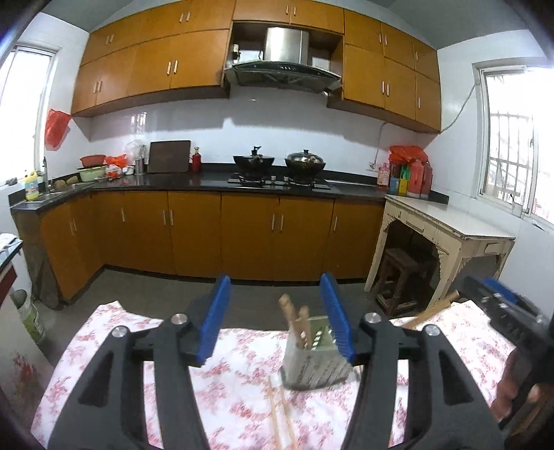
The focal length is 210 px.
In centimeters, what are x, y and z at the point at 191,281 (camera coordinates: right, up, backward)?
(-67.5, -44.0, -156.1)

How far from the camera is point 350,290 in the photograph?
1613 millimetres

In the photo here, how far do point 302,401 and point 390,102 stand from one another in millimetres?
1945

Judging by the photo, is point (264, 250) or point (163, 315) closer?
point (163, 315)

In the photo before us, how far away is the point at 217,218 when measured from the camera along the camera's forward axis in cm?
138.5

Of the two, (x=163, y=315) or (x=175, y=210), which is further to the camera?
(x=175, y=210)

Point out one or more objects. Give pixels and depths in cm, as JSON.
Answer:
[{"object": "grey perforated utensil holder", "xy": [312, 356], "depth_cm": 25.7}, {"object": "floral tablecloth", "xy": [235, 388], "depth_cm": 29.4}, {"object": "cream side table", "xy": [446, 231], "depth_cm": 79.5}]

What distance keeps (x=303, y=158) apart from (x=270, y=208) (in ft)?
1.523

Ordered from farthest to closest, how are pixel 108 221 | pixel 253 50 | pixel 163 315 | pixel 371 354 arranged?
1. pixel 253 50
2. pixel 108 221
3. pixel 163 315
4. pixel 371 354

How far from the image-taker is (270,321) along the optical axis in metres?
1.275

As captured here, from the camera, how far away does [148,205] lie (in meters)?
1.299

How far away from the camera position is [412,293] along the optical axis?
138.2 centimetres

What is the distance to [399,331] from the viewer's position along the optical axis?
0.075 metres

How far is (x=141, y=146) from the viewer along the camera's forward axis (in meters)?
1.621

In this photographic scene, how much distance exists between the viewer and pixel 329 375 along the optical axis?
288mm

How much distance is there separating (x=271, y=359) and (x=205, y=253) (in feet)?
3.976

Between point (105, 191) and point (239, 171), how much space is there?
3.834ft

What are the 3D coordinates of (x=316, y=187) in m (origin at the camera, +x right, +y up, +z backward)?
(0.293, 0.279, -1.520)
